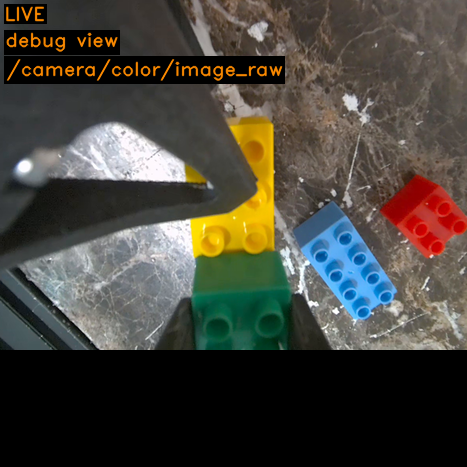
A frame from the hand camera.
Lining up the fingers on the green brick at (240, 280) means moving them 1 millimeter to the left and 15 millimeters up.
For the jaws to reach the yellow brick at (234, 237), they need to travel 4 millimeters to the left, 20 millimeters up and 14 millimeters forward.
